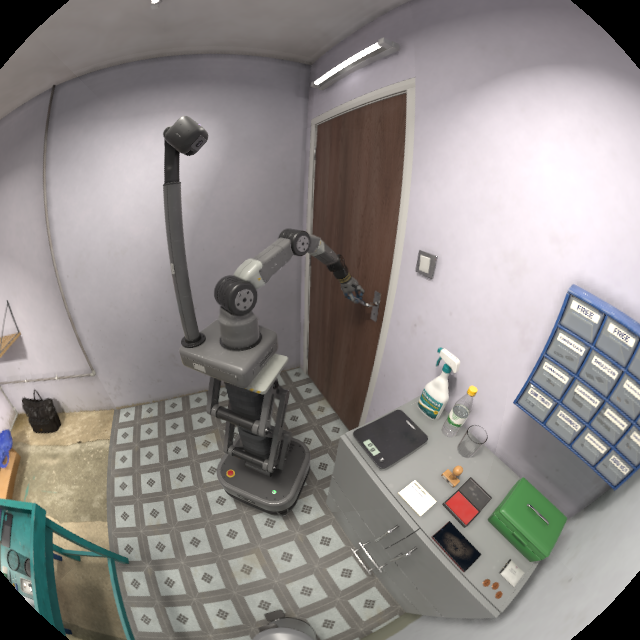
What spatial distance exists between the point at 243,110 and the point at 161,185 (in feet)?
2.255

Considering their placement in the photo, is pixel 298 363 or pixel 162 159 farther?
pixel 298 363

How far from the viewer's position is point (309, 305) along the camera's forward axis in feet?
6.078

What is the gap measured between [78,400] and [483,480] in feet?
9.016

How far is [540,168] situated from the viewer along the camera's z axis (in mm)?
356

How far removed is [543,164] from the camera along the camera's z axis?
1.128ft

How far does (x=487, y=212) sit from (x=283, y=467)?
4.494ft

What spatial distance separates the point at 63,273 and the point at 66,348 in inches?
23.47

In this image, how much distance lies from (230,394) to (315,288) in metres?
1.041

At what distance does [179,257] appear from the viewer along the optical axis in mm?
597

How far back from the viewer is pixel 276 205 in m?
1.503

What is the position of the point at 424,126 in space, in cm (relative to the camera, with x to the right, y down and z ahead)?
(37.3, -69.0, 62.5)

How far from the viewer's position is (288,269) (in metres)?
1.768

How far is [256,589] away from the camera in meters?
0.643

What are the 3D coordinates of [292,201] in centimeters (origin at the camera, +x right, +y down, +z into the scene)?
(-18.9, -81.3, 153.9)

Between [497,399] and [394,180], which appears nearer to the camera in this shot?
[497,399]

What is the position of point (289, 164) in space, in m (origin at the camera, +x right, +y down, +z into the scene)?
(-0.204, -1.038, 1.399)

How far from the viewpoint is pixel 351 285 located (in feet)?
3.537

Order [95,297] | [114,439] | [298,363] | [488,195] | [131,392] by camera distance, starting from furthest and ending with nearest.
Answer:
[298,363]
[131,392]
[114,439]
[95,297]
[488,195]

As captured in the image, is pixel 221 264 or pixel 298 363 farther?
pixel 298 363

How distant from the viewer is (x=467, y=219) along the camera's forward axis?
2.029ft

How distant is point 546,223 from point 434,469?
777 millimetres

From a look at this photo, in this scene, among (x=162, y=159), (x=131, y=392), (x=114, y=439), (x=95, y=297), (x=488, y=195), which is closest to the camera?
(x=488, y=195)
